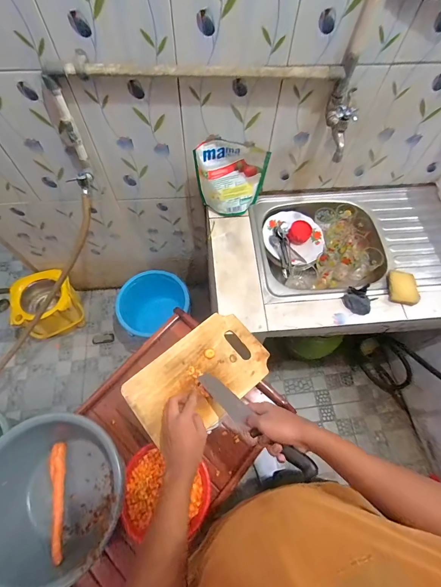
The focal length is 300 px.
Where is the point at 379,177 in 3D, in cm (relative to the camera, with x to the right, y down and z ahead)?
(53.3, -38.8, 100.4)

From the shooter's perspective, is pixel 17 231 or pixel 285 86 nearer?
pixel 285 86

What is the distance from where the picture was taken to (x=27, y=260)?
51.96 inches

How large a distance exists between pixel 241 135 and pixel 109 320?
111.4cm

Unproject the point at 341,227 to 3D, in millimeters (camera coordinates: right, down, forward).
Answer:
(421, -231, 1047)

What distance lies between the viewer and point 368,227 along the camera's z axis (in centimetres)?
101.1

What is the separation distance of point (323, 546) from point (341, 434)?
1227 mm

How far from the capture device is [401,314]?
2.945ft

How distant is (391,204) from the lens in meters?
1.037

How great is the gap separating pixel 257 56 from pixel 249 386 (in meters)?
0.708

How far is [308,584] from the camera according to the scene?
23.9 centimetres

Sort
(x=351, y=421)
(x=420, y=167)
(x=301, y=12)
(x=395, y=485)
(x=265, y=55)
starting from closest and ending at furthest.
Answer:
(x=395, y=485) < (x=301, y=12) < (x=265, y=55) < (x=420, y=167) < (x=351, y=421)

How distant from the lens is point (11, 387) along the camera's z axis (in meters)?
1.374

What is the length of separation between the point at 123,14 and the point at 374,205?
870mm

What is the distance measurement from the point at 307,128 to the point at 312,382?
1.096 meters

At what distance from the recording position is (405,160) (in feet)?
3.131

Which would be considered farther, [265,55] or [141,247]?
[141,247]

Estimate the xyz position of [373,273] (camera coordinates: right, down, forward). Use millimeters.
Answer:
(486, -63, 954)

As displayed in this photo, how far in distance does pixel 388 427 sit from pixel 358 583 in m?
1.435

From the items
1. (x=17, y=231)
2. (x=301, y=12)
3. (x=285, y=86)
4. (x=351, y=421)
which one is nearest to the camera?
(x=301, y=12)

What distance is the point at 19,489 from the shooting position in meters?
0.677

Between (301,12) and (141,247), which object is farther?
(141,247)

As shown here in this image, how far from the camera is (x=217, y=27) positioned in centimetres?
59.9
